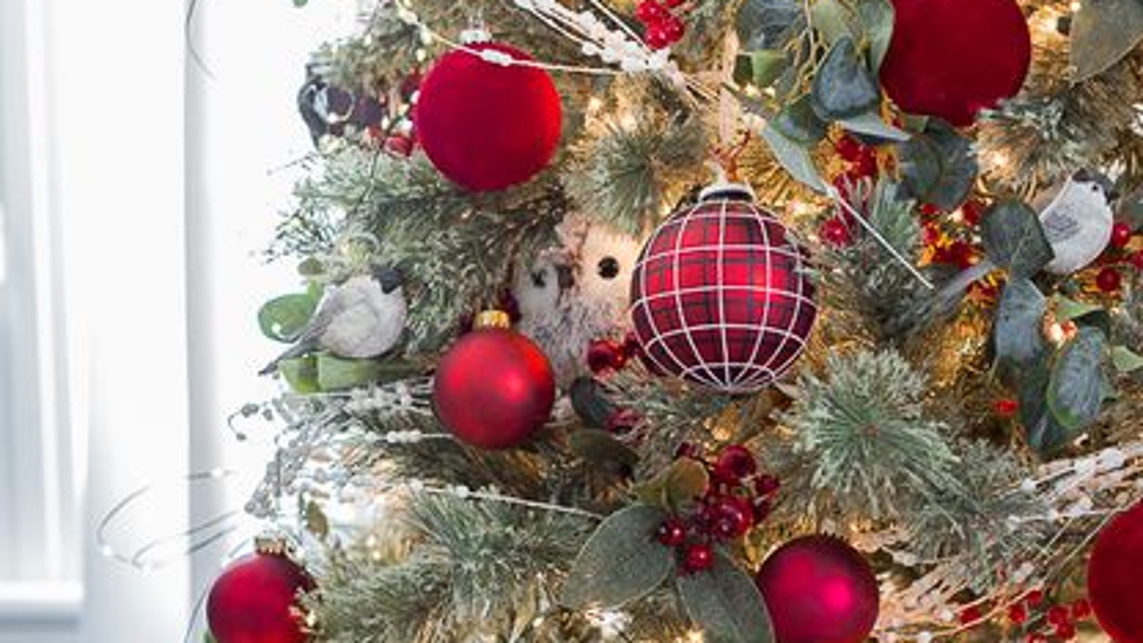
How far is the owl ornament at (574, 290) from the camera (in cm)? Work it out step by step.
Opposite edges: (568, 214), (567, 389)
True span: about 10.6 cm
Span in pixels = sqrt((568 - 567)^2 + (389 - 214)^2) = 175 px
Focal length: about 2290 px
Depth = focal length * true span / span in pixels = 2290 * 10.6 / 175 = 138.7 cm
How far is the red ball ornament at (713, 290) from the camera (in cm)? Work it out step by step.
Opposite edges: (727, 185), (727, 395)
True span: about 10.8 cm
Span in pixels = 395 - 185 = 210 px
Depth = focal length * true span / span in pixels = 2290 * 10.8 / 210 = 117.8 cm
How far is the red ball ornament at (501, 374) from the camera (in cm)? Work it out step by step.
Opposite edges: (494, 312), (494, 452)
True span: about 7.9 cm
Span in pixels = 452 - 312 = 140 px
Depth = focal length * true span / span in pixels = 2290 * 7.9 / 140 = 129.2 cm
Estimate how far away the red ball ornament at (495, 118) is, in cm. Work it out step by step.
Opposite edges: (486, 43), (486, 195)
True span: about 8.4 cm
Span in pixels = 195 - 43 = 152 px
Depth = focal length * true span / span in pixels = 2290 * 8.4 / 152 = 126.6 cm
